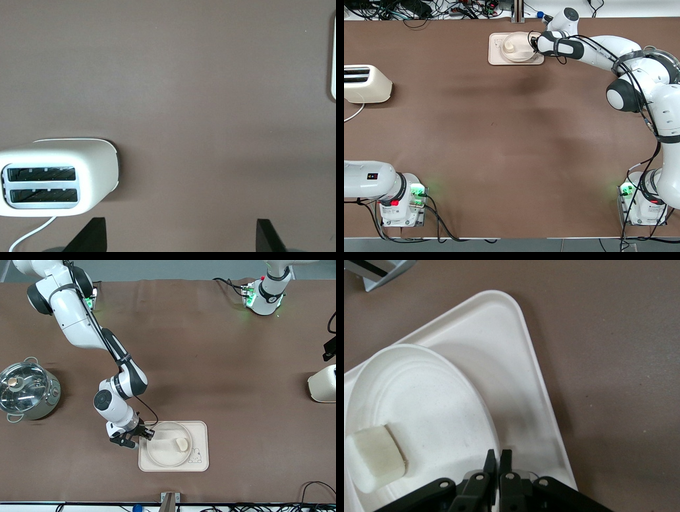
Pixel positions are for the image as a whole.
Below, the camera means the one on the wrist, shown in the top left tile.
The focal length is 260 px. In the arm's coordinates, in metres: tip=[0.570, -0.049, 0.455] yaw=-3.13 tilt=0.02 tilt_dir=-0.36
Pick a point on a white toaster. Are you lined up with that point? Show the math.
White toaster: pixel (49, 184)
Spot straight below the gripper: (195, 147)
Gap right in the picture ≈ -0.282 m
Gap up in the picture ≈ -0.051 m
Picture right, in the arm's axes = (cos(yaw), sin(yaw)) = (cos(-3.13), sin(-3.13)) = (-1.000, -0.012)
Picture up, in the arm's axes = (-sin(yaw), cos(yaw)) = (0.012, -1.000)
Move = gap right · picture right + gap up · picture up = -0.282 · (-1.000, -0.012) + (-0.051) · (0.012, -1.000) = (0.281, 0.054) m
Target = tip + move = (0.570, -0.049) + (0.281, 0.054) = (0.851, 0.005) m
Length of the move = √(0.281² + 0.054²) = 0.286 m
Lined up (within 0.02 m)? 0.286 ≥ 0.02, so no
